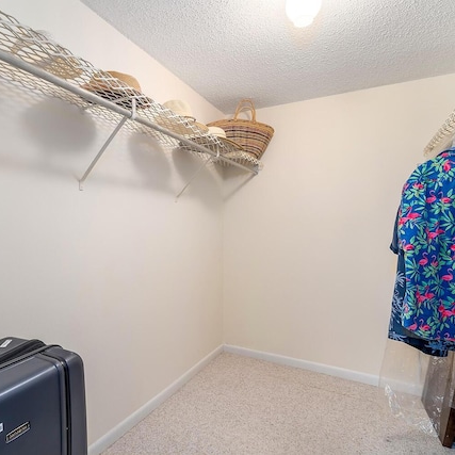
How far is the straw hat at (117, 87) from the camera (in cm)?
117.2
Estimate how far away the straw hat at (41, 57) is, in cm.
93.7
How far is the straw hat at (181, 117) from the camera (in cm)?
149.5
